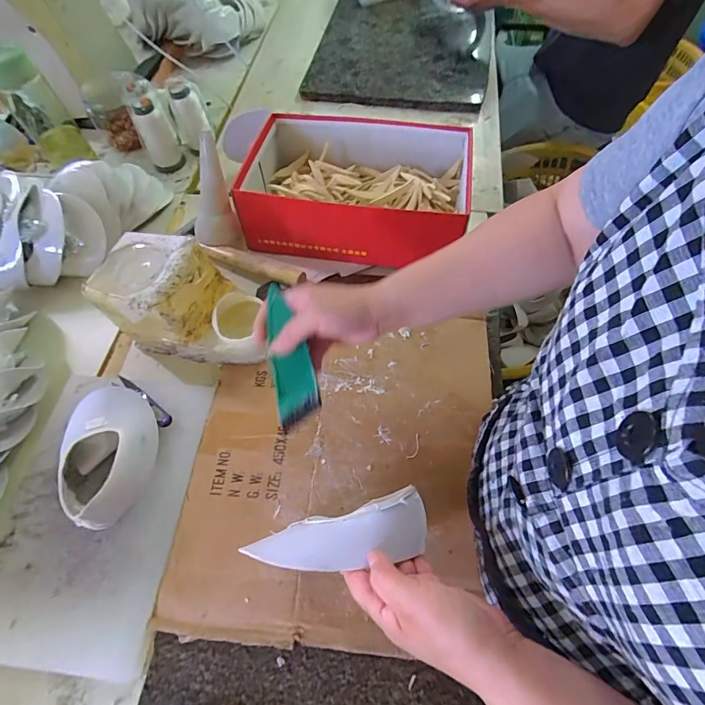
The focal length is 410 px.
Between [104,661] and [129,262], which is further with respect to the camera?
[129,262]

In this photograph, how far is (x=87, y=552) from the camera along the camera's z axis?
1.407 ft

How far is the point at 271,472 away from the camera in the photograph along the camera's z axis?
46.0 cm

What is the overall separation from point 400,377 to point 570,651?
30.0cm

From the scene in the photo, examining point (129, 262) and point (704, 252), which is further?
point (129, 262)

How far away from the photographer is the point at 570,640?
287 millimetres

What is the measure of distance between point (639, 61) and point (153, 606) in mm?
1411

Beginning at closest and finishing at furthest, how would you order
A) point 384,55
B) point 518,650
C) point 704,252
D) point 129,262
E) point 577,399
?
1. point 704,252
2. point 577,399
3. point 518,650
4. point 129,262
5. point 384,55

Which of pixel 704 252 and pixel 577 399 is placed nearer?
pixel 704 252

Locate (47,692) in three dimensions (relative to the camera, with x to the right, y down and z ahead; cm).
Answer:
(-29.2, 32.7, 39.5)

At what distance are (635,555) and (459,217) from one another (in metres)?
0.433

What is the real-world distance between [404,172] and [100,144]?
2.168ft

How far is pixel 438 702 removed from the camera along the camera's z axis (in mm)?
373

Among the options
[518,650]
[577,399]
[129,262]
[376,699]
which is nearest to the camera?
[577,399]

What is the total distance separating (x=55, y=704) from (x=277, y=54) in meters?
1.214

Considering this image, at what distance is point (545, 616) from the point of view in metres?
0.297

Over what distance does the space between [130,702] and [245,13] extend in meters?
1.273

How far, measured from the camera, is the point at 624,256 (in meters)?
0.226

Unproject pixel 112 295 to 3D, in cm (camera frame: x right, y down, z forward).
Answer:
(-27.3, -6.5, 46.9)

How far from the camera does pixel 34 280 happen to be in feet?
2.067

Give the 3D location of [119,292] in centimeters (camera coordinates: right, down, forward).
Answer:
(-26.7, -6.9, 47.2)

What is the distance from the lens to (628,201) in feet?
0.800

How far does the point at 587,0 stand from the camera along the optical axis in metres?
0.809
